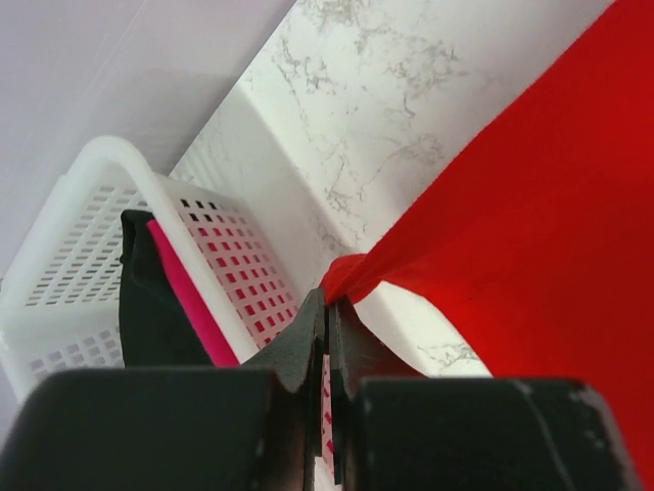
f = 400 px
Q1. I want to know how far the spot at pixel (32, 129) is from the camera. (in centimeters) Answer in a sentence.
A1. In this image, the depth of the spot at pixel (32, 129) is roughly 23.2 centimeters.

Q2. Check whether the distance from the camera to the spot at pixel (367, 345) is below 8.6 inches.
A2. Yes.

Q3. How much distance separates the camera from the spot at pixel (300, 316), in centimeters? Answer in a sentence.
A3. The distance from the camera to the spot at pixel (300, 316) is 11.3 centimeters.

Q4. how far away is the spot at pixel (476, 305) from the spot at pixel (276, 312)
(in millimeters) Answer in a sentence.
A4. distance from the spot at pixel (276, 312) to the spot at pixel (476, 305) is roughly 118 millimeters

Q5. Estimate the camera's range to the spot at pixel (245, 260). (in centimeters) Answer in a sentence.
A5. From the viewpoint of this photo, the spot at pixel (245, 260) is 25.6 centimeters away.

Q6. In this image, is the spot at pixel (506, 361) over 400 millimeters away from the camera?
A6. No.

